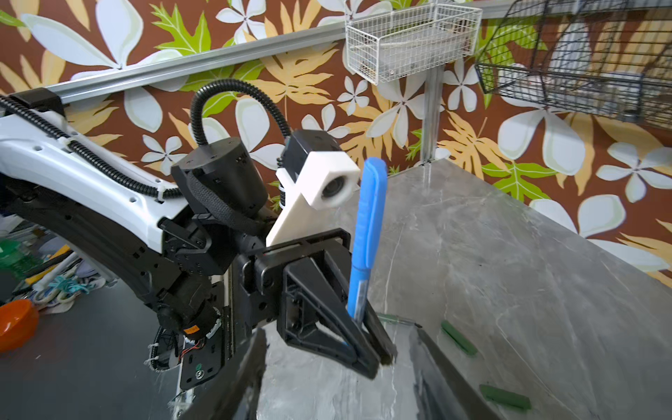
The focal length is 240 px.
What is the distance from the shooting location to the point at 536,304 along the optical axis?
41.3cm

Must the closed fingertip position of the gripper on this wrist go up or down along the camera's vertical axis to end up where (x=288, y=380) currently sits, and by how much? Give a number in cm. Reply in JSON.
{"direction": "down", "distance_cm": 21.4}

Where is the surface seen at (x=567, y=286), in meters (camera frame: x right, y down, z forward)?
(0.420, 0.132, 0.427)

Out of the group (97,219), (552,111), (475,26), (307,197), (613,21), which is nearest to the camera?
(307,197)

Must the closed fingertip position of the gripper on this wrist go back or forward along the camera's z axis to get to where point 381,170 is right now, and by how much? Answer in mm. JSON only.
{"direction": "forward", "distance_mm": 21}

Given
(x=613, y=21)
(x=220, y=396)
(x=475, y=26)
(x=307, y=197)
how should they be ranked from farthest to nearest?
(x=475, y=26) > (x=613, y=21) > (x=307, y=197) > (x=220, y=396)

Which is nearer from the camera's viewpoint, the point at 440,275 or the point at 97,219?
the point at 97,219

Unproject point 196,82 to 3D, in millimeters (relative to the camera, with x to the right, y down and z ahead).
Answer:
(-304, -261, 517)

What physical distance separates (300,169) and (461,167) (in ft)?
2.459

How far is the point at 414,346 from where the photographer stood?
0.310ft

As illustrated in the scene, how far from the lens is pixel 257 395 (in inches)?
3.36

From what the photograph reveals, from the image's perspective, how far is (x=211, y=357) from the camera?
1.403ft

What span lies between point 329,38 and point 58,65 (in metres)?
0.520

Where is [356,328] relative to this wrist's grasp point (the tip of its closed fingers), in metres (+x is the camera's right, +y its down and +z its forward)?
(0.013, 0.017, 0.048)

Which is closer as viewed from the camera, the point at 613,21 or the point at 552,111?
the point at 613,21

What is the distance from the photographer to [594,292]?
1.354ft

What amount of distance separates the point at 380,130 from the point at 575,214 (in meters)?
0.514

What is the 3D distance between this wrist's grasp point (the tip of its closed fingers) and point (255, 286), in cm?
9.1

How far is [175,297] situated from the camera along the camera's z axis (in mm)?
375

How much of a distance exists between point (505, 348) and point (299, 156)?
43.4 cm

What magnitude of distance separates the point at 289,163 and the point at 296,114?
52.0 centimetres

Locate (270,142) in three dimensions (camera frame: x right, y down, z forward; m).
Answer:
(-0.178, -0.170, 0.646)

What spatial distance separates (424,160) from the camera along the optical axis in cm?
87.5

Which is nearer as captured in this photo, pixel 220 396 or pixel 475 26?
pixel 220 396

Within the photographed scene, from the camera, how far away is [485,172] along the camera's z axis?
2.244ft

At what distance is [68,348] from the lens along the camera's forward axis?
494 mm

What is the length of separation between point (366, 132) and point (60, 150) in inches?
25.70
